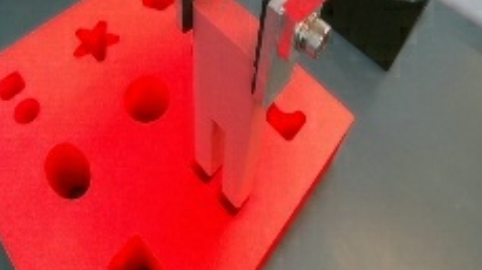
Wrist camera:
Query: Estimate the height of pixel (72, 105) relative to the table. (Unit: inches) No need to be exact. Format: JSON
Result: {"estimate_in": 2}
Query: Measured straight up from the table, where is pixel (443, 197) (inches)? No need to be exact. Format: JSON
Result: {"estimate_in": 0}
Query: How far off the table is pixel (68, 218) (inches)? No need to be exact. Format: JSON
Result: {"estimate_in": 2}
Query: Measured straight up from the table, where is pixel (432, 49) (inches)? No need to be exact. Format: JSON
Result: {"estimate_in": 0}
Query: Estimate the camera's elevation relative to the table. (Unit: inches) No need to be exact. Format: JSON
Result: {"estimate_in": 10}
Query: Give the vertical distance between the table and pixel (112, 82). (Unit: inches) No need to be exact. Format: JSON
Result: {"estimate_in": 2}
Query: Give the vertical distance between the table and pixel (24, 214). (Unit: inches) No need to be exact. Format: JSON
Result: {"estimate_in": 2}
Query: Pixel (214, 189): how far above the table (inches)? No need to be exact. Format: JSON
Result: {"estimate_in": 2}
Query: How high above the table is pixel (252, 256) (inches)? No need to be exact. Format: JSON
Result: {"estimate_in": 2}
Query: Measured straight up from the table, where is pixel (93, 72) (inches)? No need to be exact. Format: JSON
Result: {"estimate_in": 2}
